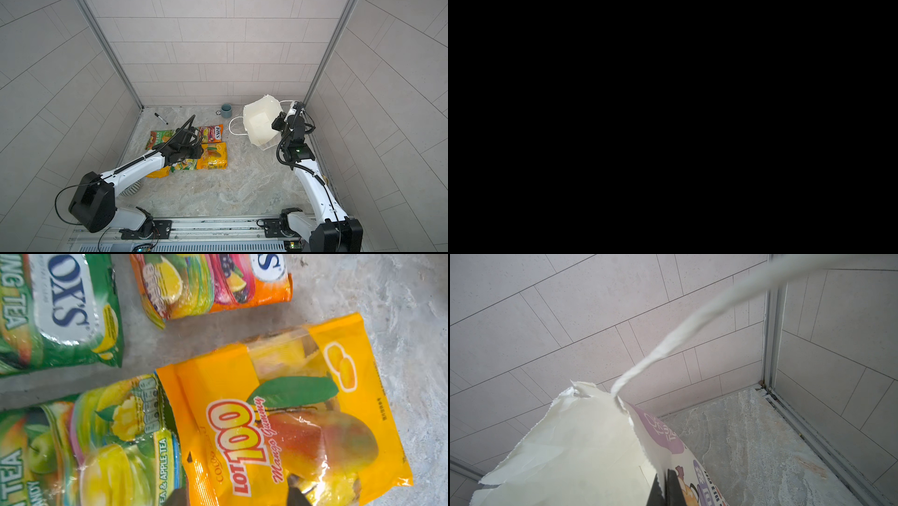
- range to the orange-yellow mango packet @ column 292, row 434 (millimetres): 142
